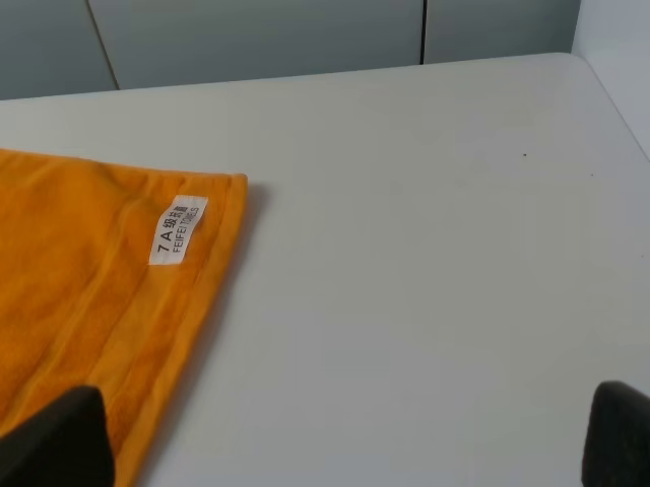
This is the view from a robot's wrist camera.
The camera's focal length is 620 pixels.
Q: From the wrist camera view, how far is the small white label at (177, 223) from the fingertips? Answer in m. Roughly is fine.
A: My estimate: 0.40 meters.
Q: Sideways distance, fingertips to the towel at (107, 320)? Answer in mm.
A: 150 millimeters to the left, roughly.
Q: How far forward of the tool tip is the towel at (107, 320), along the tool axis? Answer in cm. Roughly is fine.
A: Around 29 centimeters forward.
